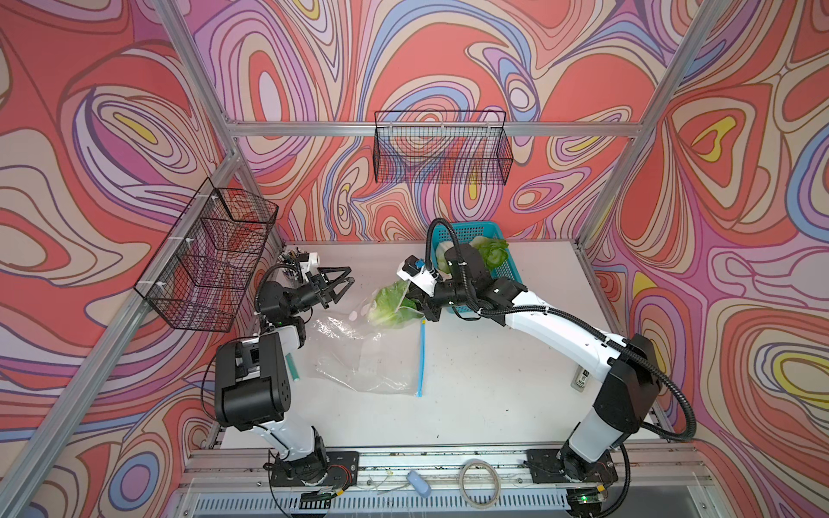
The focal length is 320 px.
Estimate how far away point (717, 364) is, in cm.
70.4
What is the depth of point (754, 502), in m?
0.64
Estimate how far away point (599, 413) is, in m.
0.50
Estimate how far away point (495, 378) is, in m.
0.89
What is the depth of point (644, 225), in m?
0.91
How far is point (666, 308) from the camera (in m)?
0.85
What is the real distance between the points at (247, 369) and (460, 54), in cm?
85.8
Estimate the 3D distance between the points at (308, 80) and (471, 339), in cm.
85.4
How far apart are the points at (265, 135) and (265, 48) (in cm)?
22.8
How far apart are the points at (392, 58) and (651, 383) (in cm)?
88.5
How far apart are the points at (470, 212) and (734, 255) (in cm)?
71.4
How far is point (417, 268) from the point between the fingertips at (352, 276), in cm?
23.6
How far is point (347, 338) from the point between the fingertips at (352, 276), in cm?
24.2
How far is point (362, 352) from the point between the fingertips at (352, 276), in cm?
25.3
